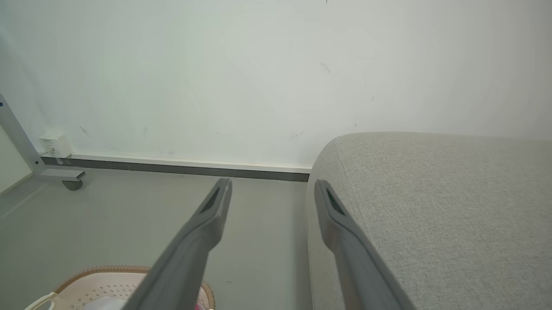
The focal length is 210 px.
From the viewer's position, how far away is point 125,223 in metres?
0.673

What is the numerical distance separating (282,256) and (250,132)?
434mm

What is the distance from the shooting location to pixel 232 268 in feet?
1.843

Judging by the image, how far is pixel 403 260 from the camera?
22.6 cm

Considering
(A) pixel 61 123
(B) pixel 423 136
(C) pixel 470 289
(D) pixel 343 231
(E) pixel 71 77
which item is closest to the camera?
(D) pixel 343 231

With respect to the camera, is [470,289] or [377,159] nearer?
[470,289]

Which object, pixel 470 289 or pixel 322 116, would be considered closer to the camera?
pixel 470 289

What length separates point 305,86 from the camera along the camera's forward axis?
65.6cm

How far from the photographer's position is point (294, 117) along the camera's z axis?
71.8 cm

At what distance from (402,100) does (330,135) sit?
0.804 ft

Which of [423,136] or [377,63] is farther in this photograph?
[377,63]

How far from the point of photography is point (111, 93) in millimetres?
713

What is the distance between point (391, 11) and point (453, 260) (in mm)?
613

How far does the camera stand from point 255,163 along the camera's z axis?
843 millimetres

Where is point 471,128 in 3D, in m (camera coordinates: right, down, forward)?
(0.661, -0.149, 0.685)

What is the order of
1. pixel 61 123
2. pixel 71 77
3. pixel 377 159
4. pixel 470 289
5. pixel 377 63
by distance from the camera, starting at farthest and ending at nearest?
pixel 61 123
pixel 71 77
pixel 377 63
pixel 377 159
pixel 470 289

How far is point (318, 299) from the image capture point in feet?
1.128

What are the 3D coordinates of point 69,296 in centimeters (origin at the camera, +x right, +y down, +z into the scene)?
(-38.1, 22.9, 36.4)

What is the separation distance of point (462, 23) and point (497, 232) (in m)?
0.604

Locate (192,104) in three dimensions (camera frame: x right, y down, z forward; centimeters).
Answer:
(-28.4, -23.3, 71.7)

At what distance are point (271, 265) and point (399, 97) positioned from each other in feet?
2.092

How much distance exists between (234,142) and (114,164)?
552 mm

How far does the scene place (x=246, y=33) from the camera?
0.584m
